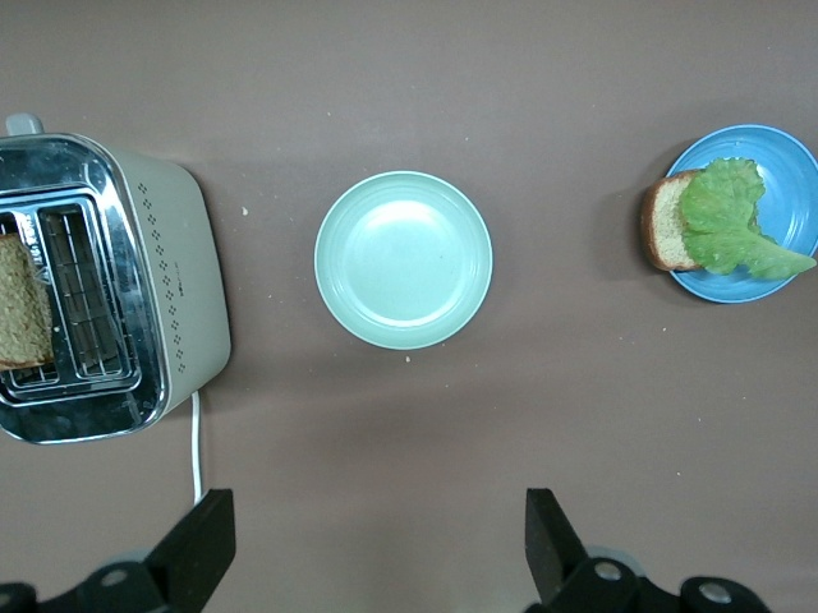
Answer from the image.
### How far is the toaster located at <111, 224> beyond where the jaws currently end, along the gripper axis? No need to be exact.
For the fingertips to be even with the toaster located at <111, 224>, the arm must advance 9 inches.

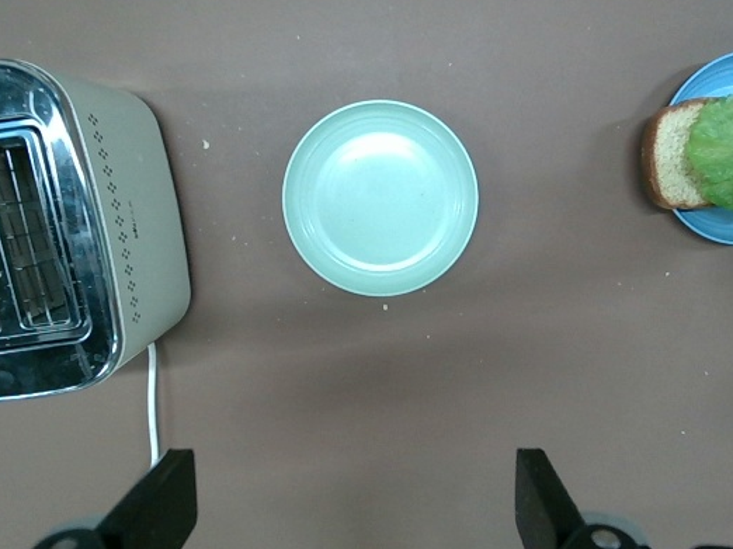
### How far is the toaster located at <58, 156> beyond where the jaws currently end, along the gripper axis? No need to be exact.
For the fingertips to be even with the toaster located at <58, 156>, the arm must advance 9 inches.

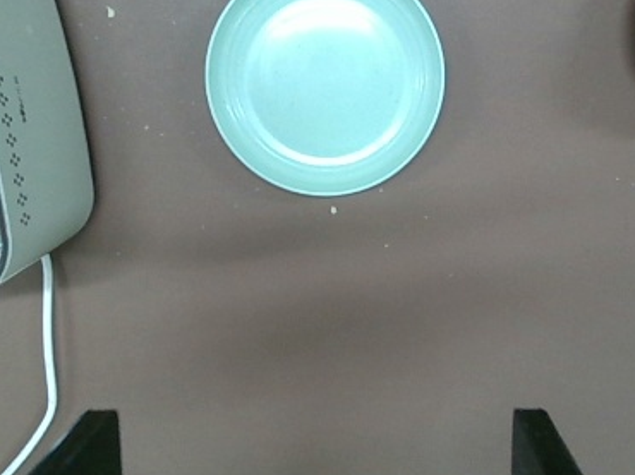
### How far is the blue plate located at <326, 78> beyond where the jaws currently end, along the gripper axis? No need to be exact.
For the fingertips to be even with the blue plate located at <326, 78>, the arm must advance 16 inches.

